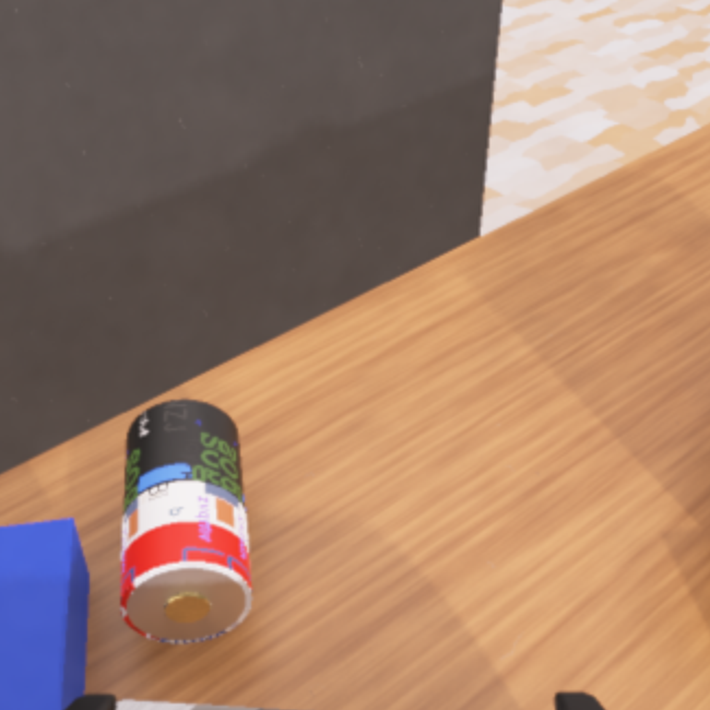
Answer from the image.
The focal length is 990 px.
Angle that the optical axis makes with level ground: 39°
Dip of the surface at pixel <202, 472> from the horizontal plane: 23°
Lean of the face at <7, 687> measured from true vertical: 90°
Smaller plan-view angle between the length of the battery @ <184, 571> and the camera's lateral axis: 82°
